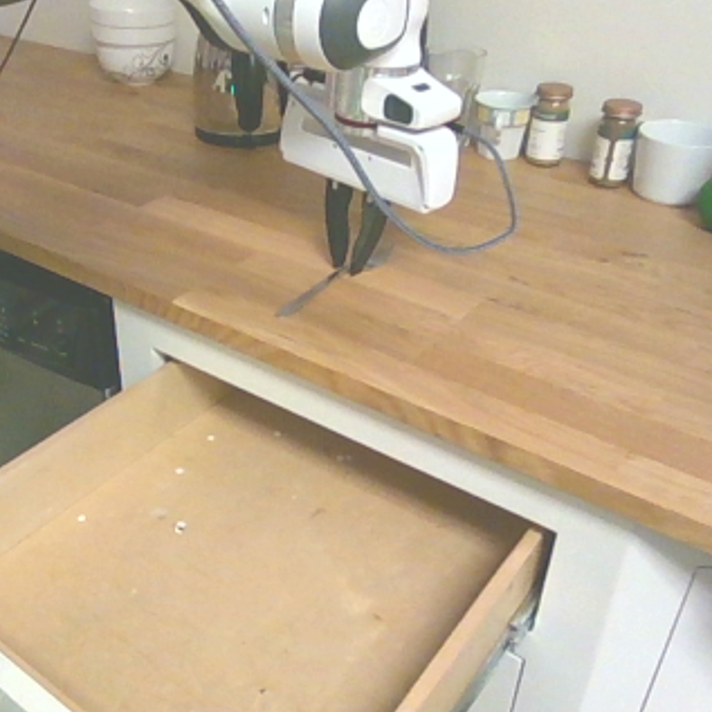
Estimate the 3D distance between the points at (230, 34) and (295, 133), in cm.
16.7
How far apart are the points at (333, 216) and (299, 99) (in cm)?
12.2
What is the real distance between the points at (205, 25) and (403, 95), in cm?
18.4
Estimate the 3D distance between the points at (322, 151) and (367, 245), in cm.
10.5
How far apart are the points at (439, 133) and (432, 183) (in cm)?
4.4
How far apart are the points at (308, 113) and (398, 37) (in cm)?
16.0
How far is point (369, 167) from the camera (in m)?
0.844
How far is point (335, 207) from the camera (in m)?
0.905
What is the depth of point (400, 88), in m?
0.783
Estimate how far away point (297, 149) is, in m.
0.908
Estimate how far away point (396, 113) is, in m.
0.782
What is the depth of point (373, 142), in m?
0.834
